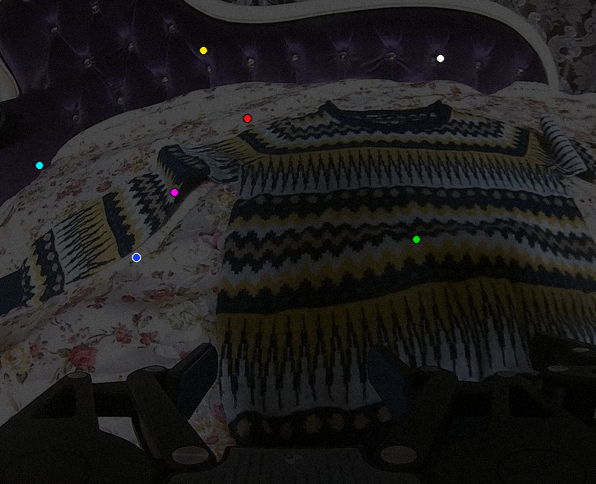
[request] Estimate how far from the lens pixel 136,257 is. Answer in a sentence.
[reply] Looking through the camera, pixel 136,257 is about 330 mm away.
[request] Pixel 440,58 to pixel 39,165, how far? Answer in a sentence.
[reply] As the crow flies, pixel 440,58 to pixel 39,165 is 787 mm.
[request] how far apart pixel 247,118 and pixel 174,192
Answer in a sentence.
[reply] The estimated distance from pixel 174,192 to pixel 247,118 is 224 mm.
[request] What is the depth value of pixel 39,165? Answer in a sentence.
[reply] Pixel 39,165 sits 523 mm from the camera.
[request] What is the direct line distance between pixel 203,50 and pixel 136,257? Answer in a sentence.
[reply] From pixel 203,50 to pixel 136,257 it is 507 mm.
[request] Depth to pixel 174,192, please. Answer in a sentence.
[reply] The depth of pixel 174,192 is 335 mm.
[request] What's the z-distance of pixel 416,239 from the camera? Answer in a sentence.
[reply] The camera sees pixel 416,239 at a depth of 273 mm.
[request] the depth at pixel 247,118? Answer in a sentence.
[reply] Pixel 247,118 sits 506 mm from the camera.
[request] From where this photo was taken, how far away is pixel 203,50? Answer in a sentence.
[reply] From where the picture was taken, pixel 203,50 is about 628 mm away.
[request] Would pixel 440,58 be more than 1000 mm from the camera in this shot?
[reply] no
